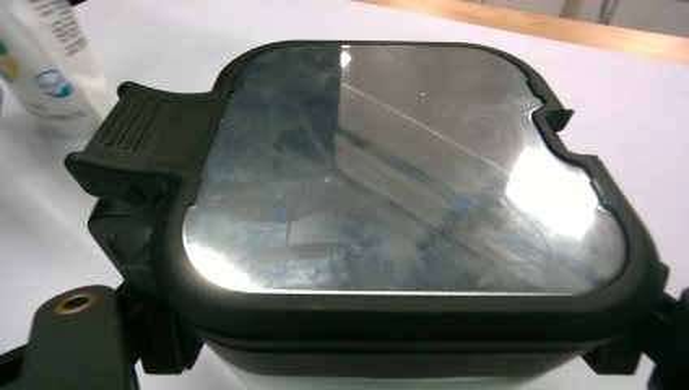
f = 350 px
Q: By how much does the camera's distance to pixel x=111, y=33 exceed its distance to pixel x=593, y=82?
A: 103mm
Q: Compared with pixel x=228, y=340, is pixel x=569, y=21 farther from the camera? Reply YES or NO.
A: YES
Q: Give the depth of pixel x=129, y=291 relative to the camera.
A: 72mm
Q: Judge whether pixel x=298, y=34 lies more than 200mm away from the camera. Reply YES or NO.
A: YES
